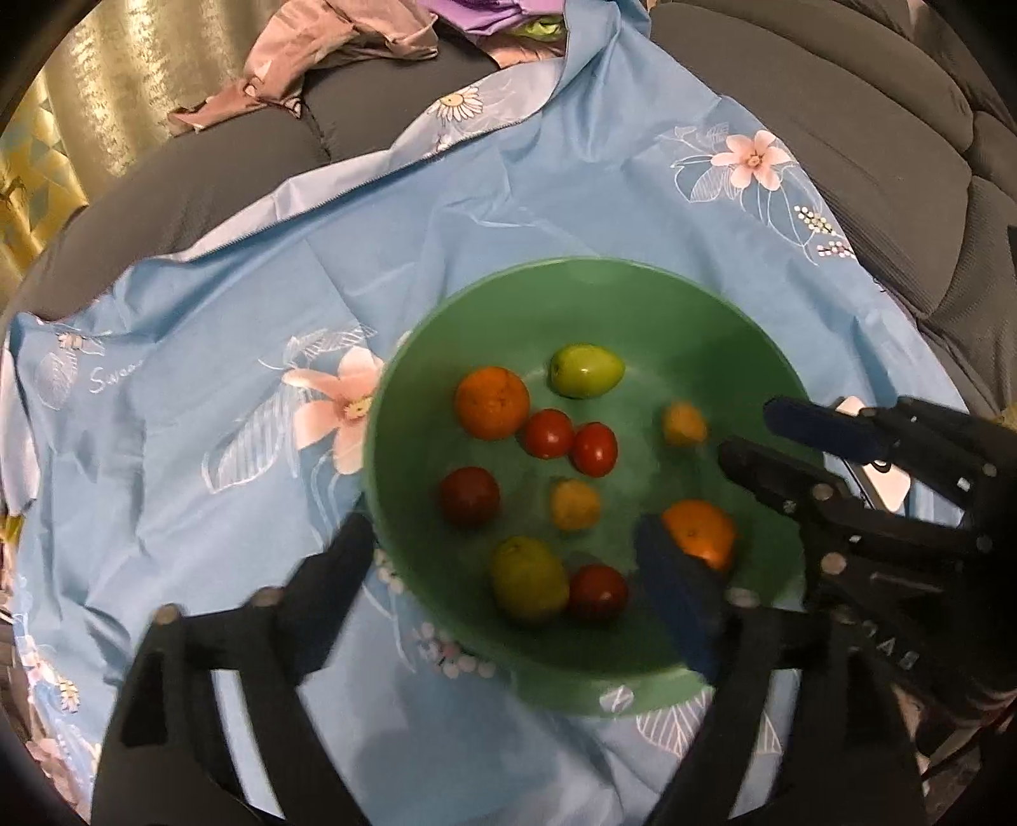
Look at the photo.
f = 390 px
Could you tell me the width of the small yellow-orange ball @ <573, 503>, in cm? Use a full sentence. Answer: The span of the small yellow-orange ball @ <573, 503> from edge to edge is 2.7cm.
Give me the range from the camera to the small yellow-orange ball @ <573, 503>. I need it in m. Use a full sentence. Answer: Looking through the camera, the small yellow-orange ball @ <573, 503> is about 0.193m away.
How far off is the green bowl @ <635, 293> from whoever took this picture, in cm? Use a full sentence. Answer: The z-distance from the camera to the green bowl @ <635, 293> is 20.7cm.
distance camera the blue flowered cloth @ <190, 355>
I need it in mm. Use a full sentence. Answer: The blue flowered cloth @ <190, 355> sits 292mm from the camera.
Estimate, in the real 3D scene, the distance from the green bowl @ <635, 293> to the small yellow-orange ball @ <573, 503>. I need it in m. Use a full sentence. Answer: A string stretched from the green bowl @ <635, 293> to the small yellow-orange ball @ <573, 503> would measure 0.122m.
